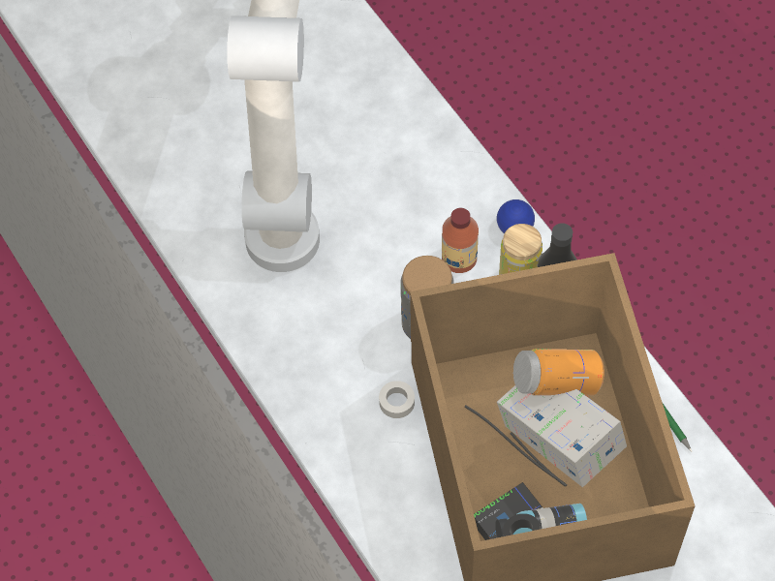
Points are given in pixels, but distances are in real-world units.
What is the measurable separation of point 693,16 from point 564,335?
4.738 feet

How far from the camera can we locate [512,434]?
2.577m

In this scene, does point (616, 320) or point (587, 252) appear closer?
point (616, 320)

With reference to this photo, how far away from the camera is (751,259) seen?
354.1 centimetres

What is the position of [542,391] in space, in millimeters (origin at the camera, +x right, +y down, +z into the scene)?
(219, 143, 2435)

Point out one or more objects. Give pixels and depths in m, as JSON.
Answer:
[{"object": "jar", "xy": [558, 371], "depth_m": 2.430}]

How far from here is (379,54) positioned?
9.655 feet

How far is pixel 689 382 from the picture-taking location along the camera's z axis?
340.3 cm

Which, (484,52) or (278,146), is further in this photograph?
(484,52)

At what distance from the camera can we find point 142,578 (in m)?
3.224

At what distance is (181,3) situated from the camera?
9.866ft

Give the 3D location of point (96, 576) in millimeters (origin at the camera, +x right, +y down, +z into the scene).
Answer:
(-543, 534, 3228)

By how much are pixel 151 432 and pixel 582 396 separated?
806mm

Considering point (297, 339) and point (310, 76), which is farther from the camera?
point (310, 76)

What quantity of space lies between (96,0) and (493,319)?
3.201ft

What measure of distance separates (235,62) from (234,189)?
438mm

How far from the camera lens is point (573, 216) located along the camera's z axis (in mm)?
3601

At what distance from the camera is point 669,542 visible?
238.9 cm
